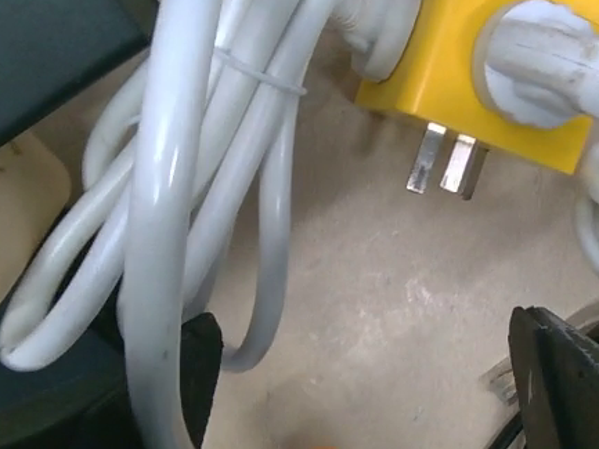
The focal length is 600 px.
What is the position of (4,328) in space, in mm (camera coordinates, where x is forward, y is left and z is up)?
(137, 61, -22)

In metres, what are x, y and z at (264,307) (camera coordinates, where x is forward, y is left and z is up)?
(0.144, 0.007, -0.020)

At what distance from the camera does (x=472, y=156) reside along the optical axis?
18.1 centimetres

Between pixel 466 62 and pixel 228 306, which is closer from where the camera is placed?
pixel 466 62

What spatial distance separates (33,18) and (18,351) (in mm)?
67

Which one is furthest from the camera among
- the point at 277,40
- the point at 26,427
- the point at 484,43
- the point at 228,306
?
the point at 228,306

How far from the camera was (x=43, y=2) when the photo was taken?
0.125 meters

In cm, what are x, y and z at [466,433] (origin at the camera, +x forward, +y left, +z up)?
(24.1, -7.0, -8.8)

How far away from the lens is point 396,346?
0.755 feet

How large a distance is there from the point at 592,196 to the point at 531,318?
0.178 ft

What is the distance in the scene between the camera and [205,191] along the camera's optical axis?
5.10 inches

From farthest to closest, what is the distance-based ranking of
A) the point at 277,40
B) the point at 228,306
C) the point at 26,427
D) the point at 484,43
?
the point at 228,306 → the point at 484,43 → the point at 277,40 → the point at 26,427

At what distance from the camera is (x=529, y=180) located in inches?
8.97

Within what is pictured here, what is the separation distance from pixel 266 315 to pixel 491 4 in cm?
9.9

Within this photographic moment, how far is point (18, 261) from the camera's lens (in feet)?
0.451

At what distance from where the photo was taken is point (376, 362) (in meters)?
0.230

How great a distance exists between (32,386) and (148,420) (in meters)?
0.086

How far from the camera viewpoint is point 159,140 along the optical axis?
77 millimetres

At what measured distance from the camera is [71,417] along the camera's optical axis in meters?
0.090

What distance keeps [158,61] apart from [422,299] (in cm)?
17.3

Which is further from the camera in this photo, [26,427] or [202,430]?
[202,430]

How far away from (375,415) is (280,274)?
118mm

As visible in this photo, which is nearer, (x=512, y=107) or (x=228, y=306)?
(x=512, y=107)
